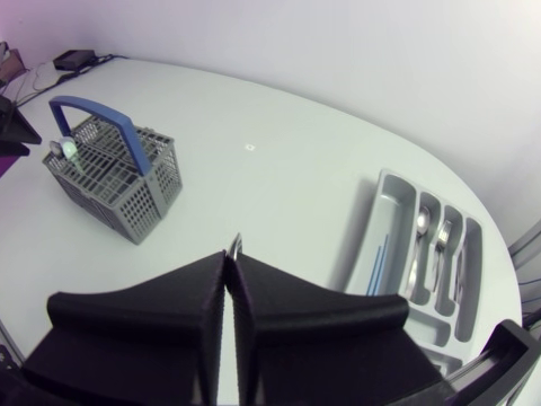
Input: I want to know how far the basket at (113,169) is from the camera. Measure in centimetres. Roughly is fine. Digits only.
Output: 32
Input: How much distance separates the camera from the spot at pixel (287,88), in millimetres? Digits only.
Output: 700
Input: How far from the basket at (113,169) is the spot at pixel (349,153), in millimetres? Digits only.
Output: 484
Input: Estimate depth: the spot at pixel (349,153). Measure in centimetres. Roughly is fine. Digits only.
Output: 57
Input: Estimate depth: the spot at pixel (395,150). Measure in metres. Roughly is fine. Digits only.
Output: 0.60
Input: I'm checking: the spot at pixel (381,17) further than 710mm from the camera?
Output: Nope.
